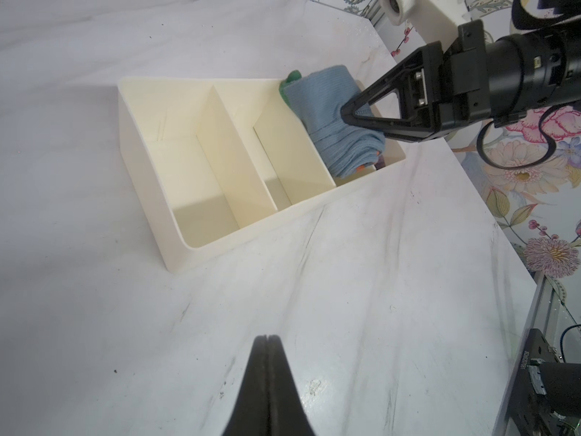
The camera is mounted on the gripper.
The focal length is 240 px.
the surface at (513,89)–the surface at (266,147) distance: 21.4cm
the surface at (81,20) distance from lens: 21.7cm
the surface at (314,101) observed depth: 23.7cm
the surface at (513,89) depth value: 20.5cm
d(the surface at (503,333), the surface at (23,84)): 66.7cm
